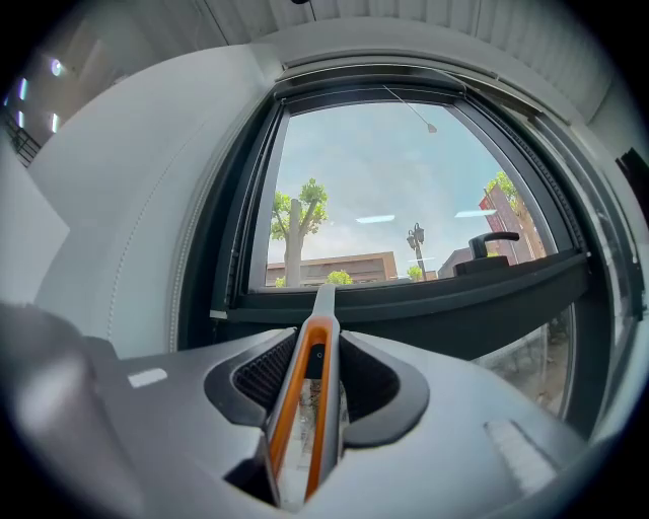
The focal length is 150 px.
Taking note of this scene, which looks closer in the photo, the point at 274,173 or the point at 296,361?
the point at 296,361

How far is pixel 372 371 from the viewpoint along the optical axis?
61 millimetres

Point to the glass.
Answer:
(385,192)

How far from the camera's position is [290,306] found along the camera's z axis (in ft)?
0.617

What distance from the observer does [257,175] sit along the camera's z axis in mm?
285

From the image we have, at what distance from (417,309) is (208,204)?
13.27 inches

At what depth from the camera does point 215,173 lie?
242 mm

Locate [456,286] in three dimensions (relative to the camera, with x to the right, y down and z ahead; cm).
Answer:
(17.2, 3.9, 15.5)

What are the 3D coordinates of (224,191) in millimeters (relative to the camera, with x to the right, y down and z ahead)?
(-176, -118, 242)

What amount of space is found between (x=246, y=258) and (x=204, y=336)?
0.436 feet

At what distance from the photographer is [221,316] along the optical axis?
0.587 ft

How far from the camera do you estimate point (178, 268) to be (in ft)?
0.565

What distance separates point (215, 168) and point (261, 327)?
301 mm

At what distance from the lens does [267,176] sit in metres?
0.314

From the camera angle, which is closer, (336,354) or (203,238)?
(336,354)

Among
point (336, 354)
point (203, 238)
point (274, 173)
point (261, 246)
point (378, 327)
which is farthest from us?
point (274, 173)

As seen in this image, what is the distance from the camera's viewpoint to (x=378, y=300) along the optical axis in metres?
0.171

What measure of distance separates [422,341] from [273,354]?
0.158 meters
